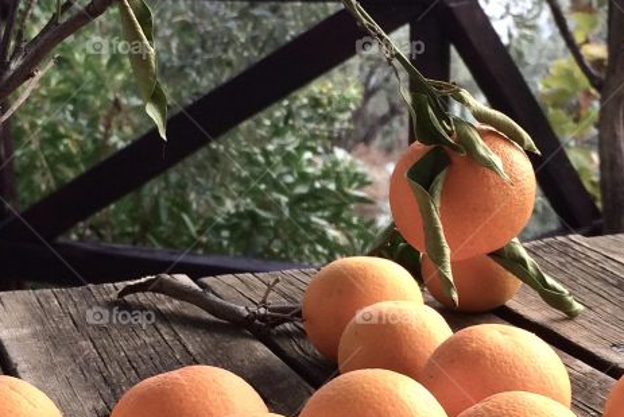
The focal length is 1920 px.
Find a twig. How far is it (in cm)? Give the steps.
Pixel: (214, 301)
Opposite edges: (117, 288), (299, 320)
Span in the image = √((299 - 117)² + (320 - 288)²) = 185 px
Physical span ≈ 10.3 cm
Depth = focal length × physical span / span in the image = 1920 × 10.3 / 185 = 106.9 cm
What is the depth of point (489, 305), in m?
1.102
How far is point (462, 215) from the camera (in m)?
0.957
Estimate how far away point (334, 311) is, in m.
1.006
